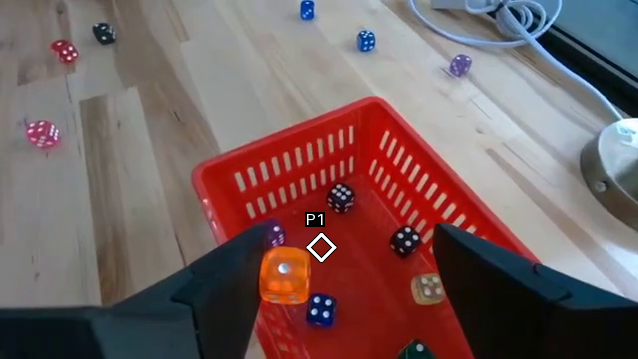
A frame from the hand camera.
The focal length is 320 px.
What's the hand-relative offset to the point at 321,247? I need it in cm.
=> The move is 1.3 cm left, 5.0 cm down and 7.0 cm forward.
